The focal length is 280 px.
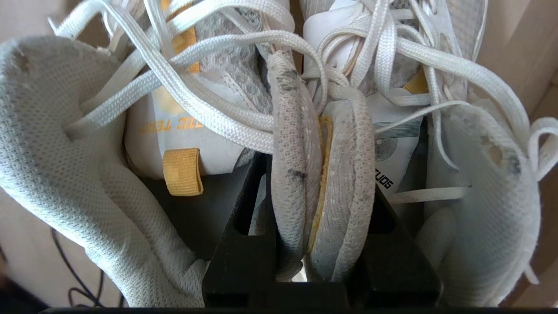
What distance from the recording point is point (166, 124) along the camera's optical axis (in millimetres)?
146

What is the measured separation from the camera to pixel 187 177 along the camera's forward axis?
0.15m

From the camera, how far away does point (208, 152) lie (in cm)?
14.7

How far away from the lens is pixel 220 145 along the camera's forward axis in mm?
145

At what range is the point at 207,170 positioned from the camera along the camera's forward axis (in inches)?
5.89

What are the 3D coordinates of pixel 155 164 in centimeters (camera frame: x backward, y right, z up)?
(-15.2, -6.7, -0.3)

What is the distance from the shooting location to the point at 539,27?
160mm

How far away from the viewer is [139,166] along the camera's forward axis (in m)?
0.15

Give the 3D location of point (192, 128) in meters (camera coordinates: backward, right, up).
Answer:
(-0.145, -0.045, 0.015)

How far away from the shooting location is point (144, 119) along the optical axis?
0.15m

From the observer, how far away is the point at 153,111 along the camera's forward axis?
145mm

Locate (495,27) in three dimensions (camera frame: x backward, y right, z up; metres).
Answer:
(-0.166, 0.130, 0.078)
